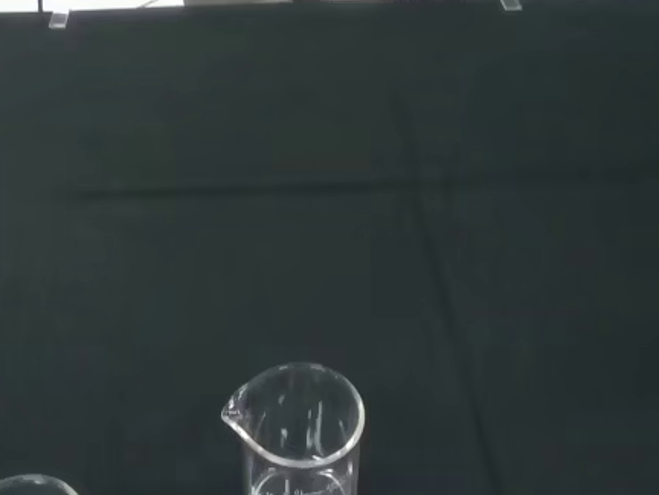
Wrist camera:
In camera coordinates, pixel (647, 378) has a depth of 25.3 in.
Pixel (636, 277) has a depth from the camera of 28.2 in.
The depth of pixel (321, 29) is 39.1 in.
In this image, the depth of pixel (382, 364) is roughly 25.3 in.
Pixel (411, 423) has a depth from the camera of 23.9 in.
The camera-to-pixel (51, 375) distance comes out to 24.7 in.
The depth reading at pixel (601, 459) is 23.4 in.
